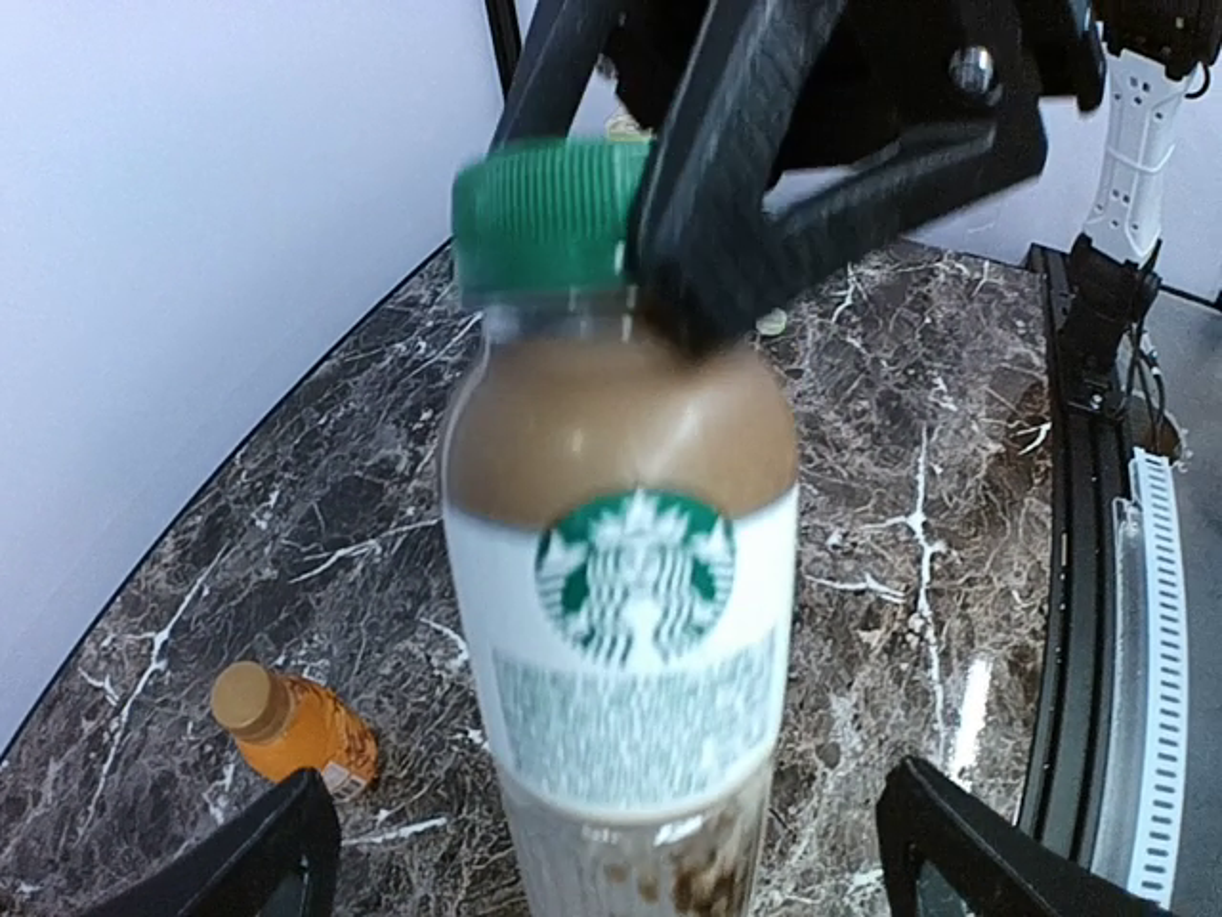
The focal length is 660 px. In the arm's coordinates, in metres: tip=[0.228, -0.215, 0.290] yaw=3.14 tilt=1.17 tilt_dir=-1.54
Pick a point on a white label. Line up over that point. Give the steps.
White label: pixel (625, 629)
Spot straight below the gripper: (611, 807)
Offset right in the picture: about 0.005 m
Offset up in the picture: about 0.015 m
Picture right, in the arm's axes = (cos(yaw), sin(yaw)) = (cos(3.14), sin(3.14)) = (-1.000, 0.002)
Picture up, in the arm's axes = (-sin(yaw), cos(yaw)) = (-0.002, -1.000)
Move = offset right * picture right + offset up * picture up = 0.005 * (-1.000, 0.002) + 0.015 * (-0.002, -1.000) = (-0.005, -0.015) m
Goal = tip + move = (0.228, -0.215) + (-0.005, -0.015) = (0.223, -0.230) m
Distance to move = sqrt((-0.005)^2 + (-0.015)^2) = 0.016 m
Lined up before the move (within 0.02 m)? 0.016 < 0.02, so yes
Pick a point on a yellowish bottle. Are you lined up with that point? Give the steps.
Yellowish bottle: pixel (291, 725)
Spot straight below the gripper: (611, 807)
Offset right in the picture: about -0.181 m
Offset up in the picture: about 0.079 m
Picture right, in the arm's axes = (cos(yaw), sin(yaw)) = (cos(3.14), sin(3.14)) = (-1.000, 0.002)
Picture up, in the arm's axes = (-sin(yaw), cos(yaw)) = (-0.002, -1.000)
Move = offset right * picture right + offset up * picture up = -0.181 * (-1.000, 0.002) + 0.079 * (-0.002, -1.000) = (0.181, -0.079) m
Goal = tip + move = (0.228, -0.215) + (0.181, -0.079) = (0.409, -0.294) m
Distance to move = sqrt(0.181^2 + (-0.079)^2) = 0.197 m
Lined up (within 0.02 m)? 0.197 >= 0.02, so no
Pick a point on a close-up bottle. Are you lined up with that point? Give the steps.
Close-up bottle: pixel (621, 469)
Spot straight below the gripper: (611, 807)
Offset right in the picture: about 0.007 m
Offset up in the picture: about 0.026 m
Picture right, in the arm's axes = (cos(yaw), sin(yaw)) = (cos(3.14), sin(3.14)) = (-1.000, 0.002)
Picture up, in the arm's axes = (-sin(yaw), cos(yaw)) = (-0.002, -1.000)
Move = offset right * picture right + offset up * picture up = 0.007 * (-1.000, 0.002) + 0.026 * (-0.002, -1.000) = (-0.007, -0.026) m
Goal = tip + move = (0.228, -0.215) + (-0.007, -0.026) = (0.221, -0.241) m
Distance to move = sqrt((-0.007)^2 + (-0.026)^2) = 0.027 m
Lined up (within 0.02 m)? 0.027 >= 0.02, so no
